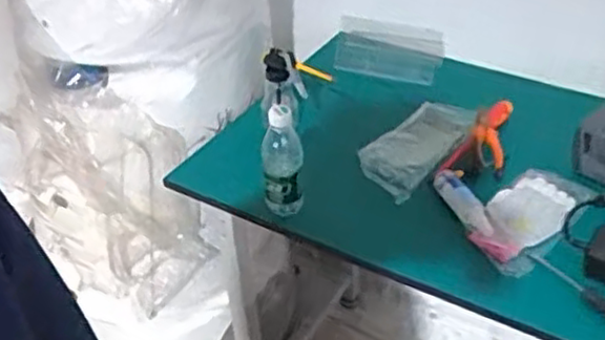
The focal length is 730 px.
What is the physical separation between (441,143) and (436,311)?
802mm

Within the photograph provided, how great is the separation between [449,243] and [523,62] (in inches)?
19.08

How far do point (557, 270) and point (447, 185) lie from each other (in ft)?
0.663

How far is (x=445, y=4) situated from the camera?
132.9 cm

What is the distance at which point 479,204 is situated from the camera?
1.077 meters

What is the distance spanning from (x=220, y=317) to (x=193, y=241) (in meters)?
0.208

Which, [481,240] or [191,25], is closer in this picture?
[481,240]

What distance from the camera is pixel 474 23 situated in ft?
4.388

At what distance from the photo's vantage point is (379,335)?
183.3cm

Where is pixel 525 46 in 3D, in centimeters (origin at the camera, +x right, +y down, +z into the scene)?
(39.9, -22.1, 131.9)

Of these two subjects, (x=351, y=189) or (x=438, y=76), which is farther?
(x=438, y=76)

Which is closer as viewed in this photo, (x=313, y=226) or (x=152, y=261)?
(x=313, y=226)

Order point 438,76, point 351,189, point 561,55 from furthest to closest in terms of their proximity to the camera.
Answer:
1. point 438,76
2. point 561,55
3. point 351,189

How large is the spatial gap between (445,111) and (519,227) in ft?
0.964

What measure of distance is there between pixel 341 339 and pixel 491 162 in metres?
0.805

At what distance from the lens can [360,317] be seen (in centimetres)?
186.8

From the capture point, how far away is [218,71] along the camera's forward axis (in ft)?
4.239

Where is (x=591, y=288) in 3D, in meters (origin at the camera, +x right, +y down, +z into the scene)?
(0.384, 0.157, 0.983)

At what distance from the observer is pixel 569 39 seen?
1.241m

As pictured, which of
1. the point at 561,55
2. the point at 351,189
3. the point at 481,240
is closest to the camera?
the point at 481,240

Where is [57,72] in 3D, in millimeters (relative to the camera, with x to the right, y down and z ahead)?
(-418, -165, 1234)

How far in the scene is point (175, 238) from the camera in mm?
1361

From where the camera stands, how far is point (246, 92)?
1.349m
